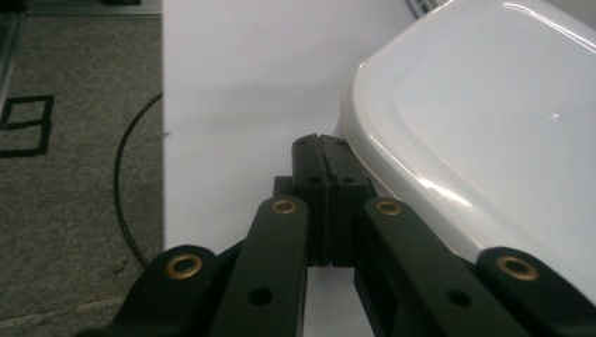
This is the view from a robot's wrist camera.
i need the depth for pixel (72, 176)
Roughly is fine. Answer in a sentence.
Answer: The estimated depth of pixel (72, 176) from the camera is 824 mm.
i need the depth for pixel (69, 27)
Roughly is fine. Answer in a sentence.
Answer: The estimated depth of pixel (69, 27) from the camera is 1045 mm.
i need the depth for pixel (115, 176)
Roughly is fine. Answer in a sentence.
Answer: The estimated depth of pixel (115, 176) from the camera is 839 mm.
